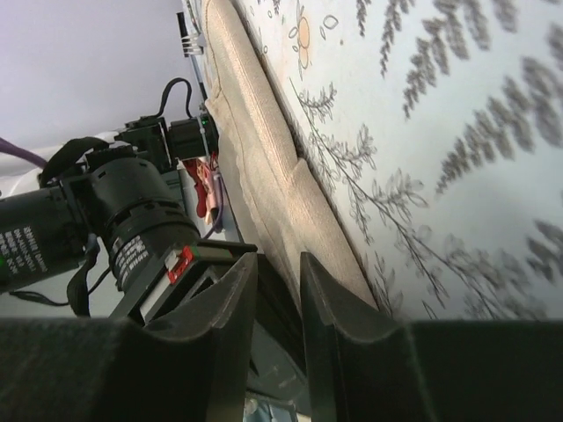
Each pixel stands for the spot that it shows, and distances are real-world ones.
Operator: How far are the spot at (348, 27) and the spot at (160, 60) from each other?
Robot: 76.8 cm
Operator: Given the spot at (200, 164) and the spot at (348, 27), return the one closer to the camera.
Robot: The spot at (348, 27)
Operator: What's the depth of the spot at (145, 246) in this frame?
Robot: 20.0 cm
Operator: What distance separates the spot at (185, 280) from the camera?
Robot: 16.5 cm
